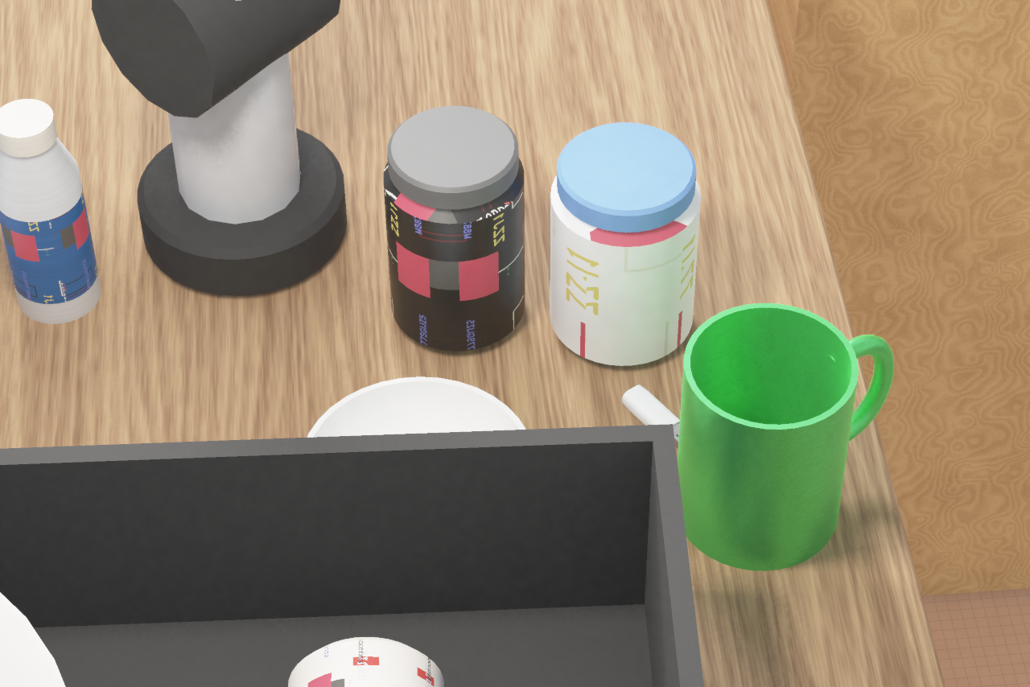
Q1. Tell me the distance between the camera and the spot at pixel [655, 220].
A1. approximately 116.6cm

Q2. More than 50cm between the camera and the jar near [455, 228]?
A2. yes

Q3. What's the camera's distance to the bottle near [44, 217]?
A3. approximately 121.2cm

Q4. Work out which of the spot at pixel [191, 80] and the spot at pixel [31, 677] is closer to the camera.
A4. the spot at pixel [31, 677]

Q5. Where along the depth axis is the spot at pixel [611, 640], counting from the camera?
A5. approximately 111.4cm

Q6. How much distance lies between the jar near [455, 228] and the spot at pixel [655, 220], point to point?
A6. approximately 9.9cm

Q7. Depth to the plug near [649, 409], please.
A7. approximately 120.6cm

